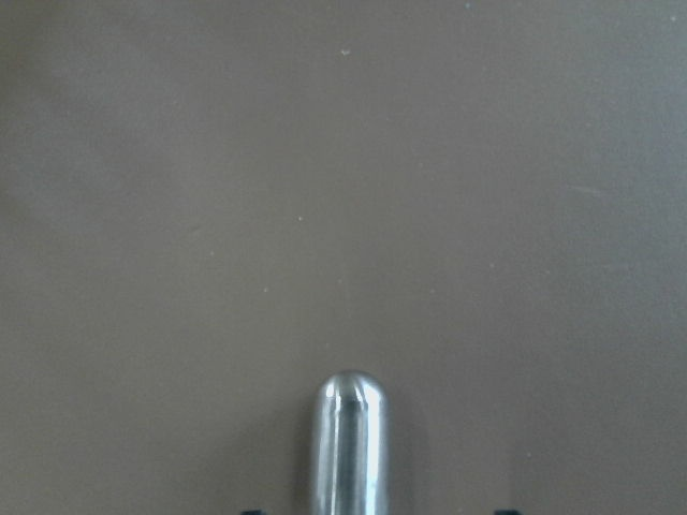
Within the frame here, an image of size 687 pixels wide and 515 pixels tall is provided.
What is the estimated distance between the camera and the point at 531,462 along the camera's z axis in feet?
0.53

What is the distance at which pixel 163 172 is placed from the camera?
0.19 m

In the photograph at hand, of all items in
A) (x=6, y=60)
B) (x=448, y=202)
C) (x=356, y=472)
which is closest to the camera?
(x=356, y=472)

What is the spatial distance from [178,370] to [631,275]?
0.525 ft

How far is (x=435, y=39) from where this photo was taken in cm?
19.3

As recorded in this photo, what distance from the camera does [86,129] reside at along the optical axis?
19.4 centimetres

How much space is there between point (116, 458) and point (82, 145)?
117mm

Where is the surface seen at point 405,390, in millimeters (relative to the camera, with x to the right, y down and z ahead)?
(20, 43, 167)

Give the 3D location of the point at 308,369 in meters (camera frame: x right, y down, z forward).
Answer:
(-0.012, 0.037, 0.171)

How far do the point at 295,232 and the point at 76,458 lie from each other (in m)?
0.11

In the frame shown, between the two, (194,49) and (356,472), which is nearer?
(356,472)

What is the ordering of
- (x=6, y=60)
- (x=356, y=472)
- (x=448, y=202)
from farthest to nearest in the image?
1. (x=6, y=60)
2. (x=448, y=202)
3. (x=356, y=472)

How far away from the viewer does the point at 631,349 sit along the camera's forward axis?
167mm

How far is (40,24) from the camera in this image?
0.670ft

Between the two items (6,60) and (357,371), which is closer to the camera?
(357,371)

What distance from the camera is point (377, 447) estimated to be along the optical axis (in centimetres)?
16.1

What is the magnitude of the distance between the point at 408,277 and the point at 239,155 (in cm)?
7.8

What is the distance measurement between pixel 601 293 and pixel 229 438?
0.14 meters

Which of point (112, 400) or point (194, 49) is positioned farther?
point (194, 49)

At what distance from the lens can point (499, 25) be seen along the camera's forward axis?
0.19 meters

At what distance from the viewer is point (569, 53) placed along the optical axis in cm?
18.9

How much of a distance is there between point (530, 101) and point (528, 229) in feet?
0.16

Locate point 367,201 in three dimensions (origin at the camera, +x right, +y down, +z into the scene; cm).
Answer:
(0.9, -2.2, 18.2)
